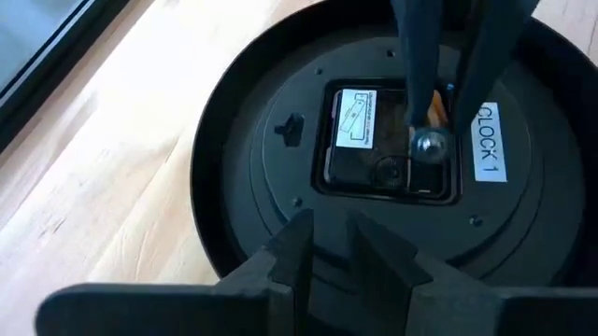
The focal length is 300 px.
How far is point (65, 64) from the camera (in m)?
0.265
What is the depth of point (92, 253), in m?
0.195
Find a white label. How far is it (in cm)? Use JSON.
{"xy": [487, 136], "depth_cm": 13.8}
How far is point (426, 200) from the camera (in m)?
0.134
